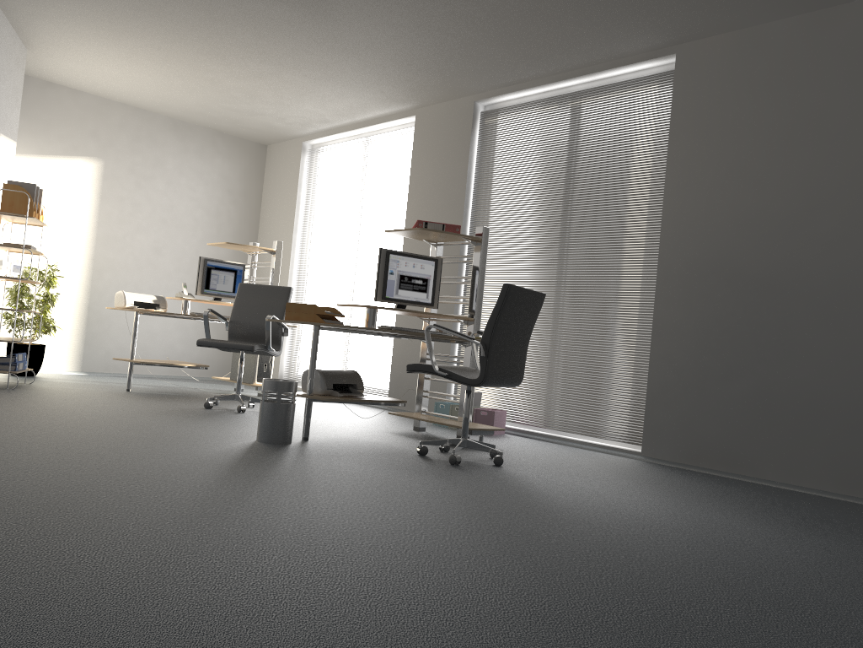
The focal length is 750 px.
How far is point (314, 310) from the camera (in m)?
4.81
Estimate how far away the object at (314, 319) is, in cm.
483.5
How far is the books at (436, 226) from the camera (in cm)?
549.4
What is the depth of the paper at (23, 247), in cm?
627.2
